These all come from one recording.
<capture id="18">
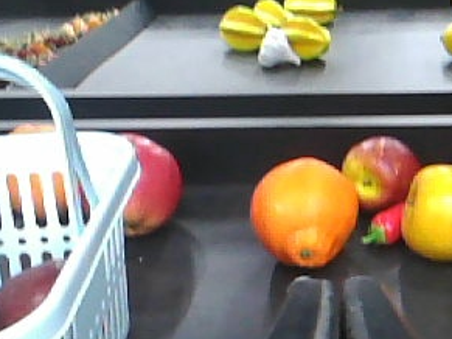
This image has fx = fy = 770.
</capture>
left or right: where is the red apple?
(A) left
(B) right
A
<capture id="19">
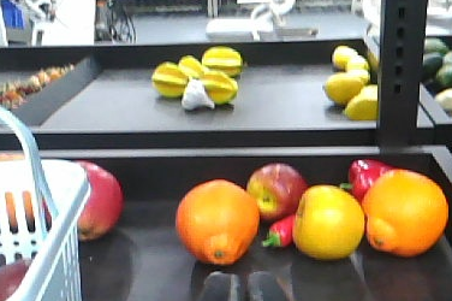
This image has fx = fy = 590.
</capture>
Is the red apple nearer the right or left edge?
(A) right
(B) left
B
